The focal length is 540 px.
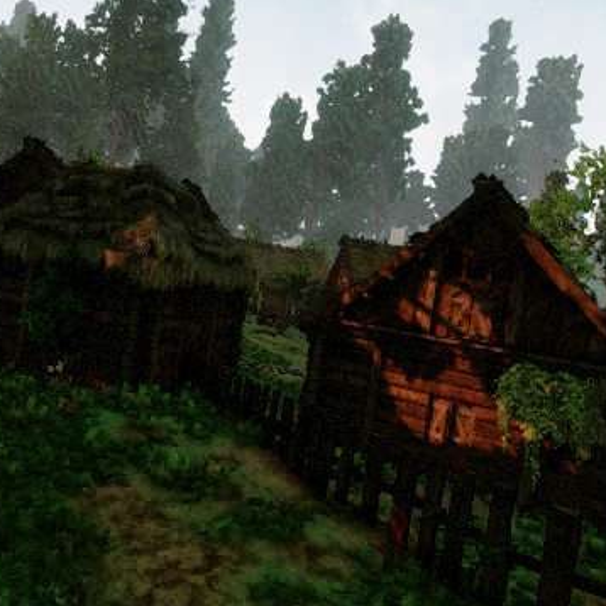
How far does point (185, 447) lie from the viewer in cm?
935

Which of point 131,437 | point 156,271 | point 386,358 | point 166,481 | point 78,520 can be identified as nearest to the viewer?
point 78,520

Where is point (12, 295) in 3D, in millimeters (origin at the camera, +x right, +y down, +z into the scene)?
(-8635, -229, 14875)

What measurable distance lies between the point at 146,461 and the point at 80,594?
11.5ft

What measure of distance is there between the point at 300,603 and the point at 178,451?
169 inches

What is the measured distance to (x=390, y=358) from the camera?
15.9 m

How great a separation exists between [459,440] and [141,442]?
9.12 metres

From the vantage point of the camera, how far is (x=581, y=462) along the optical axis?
13894mm

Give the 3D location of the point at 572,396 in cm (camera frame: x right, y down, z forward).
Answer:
(609, 215, 1388)

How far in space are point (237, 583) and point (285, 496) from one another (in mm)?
2743

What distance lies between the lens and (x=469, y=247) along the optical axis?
15.4 meters

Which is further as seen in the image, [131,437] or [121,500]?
[131,437]

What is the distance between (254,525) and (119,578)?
6.64 feet

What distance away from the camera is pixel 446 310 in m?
15.6

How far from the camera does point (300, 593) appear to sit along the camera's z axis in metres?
5.57

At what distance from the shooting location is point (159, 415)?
35.5ft

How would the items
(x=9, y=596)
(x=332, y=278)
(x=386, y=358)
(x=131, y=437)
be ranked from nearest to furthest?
(x=9, y=596) → (x=131, y=437) → (x=386, y=358) → (x=332, y=278)

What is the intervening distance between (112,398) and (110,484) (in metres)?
4.77

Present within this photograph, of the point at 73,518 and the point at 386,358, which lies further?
the point at 386,358

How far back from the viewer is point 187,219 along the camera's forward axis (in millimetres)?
15802

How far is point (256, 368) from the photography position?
84.5ft

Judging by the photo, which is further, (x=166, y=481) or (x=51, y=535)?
(x=166, y=481)

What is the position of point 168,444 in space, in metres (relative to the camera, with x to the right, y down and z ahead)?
(-2.40, 2.46, 9.29)
